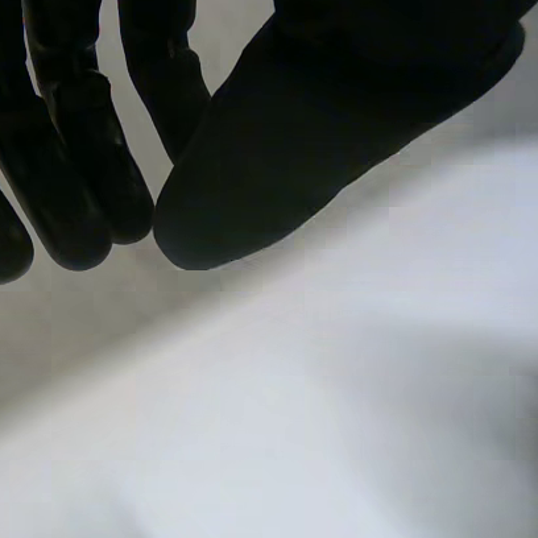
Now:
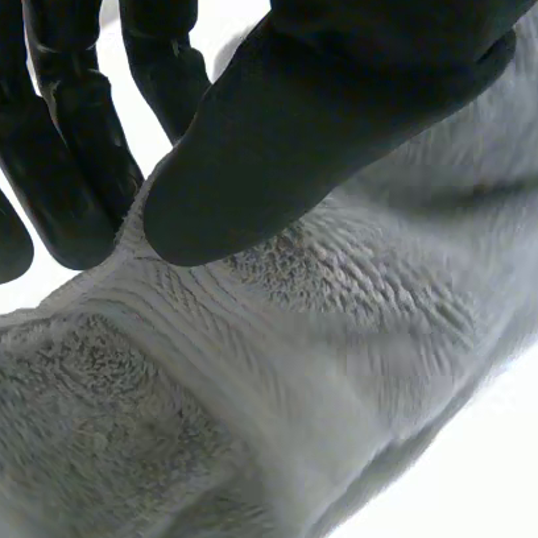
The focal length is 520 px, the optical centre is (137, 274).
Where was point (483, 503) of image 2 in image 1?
out of view
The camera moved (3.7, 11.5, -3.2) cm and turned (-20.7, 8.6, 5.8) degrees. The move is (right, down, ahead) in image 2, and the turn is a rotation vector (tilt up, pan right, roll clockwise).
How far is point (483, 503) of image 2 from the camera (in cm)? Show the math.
In image 1: out of view, so can't triangulate
Depth: about 26.7 cm
